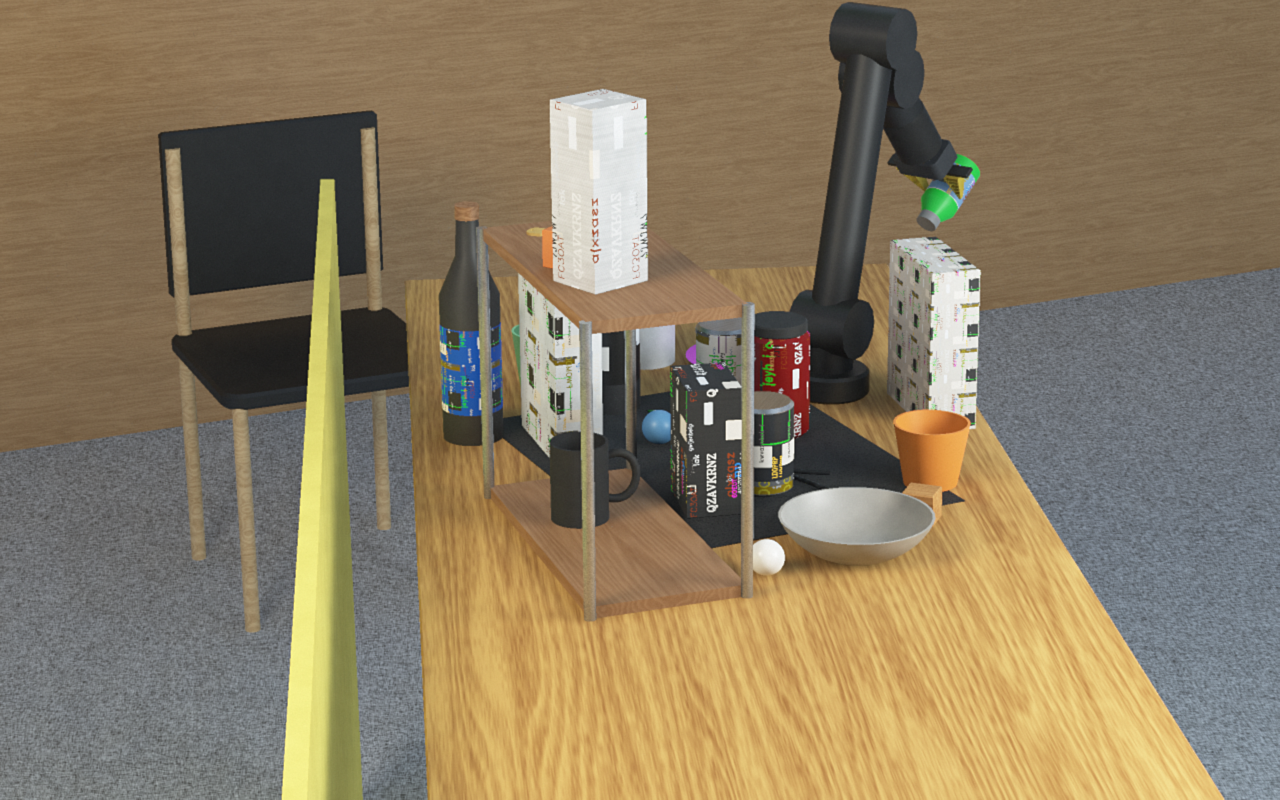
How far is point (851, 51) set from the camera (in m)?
3.554

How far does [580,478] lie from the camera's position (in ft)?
10.321

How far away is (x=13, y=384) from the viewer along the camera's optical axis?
5.979m

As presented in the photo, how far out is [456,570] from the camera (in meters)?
3.092

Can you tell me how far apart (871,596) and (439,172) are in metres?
3.369

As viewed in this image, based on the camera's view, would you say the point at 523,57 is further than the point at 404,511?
Yes

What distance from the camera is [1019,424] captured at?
6125 mm

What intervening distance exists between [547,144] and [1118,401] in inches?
55.67

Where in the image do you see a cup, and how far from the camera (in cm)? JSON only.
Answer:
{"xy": [931, 446], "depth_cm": 327.3}

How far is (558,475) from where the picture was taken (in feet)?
10.348

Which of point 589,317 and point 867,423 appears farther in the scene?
point 867,423

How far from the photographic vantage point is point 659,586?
3005 millimetres

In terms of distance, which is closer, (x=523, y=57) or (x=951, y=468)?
(x=951, y=468)

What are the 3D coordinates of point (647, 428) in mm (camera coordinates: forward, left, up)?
(3450, -9, -35)

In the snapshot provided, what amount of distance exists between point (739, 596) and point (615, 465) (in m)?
0.434

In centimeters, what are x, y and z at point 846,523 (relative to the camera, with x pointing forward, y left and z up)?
(318.4, -23.6, -14.1)

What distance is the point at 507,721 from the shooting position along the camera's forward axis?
272.7cm

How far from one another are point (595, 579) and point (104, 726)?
6.616ft
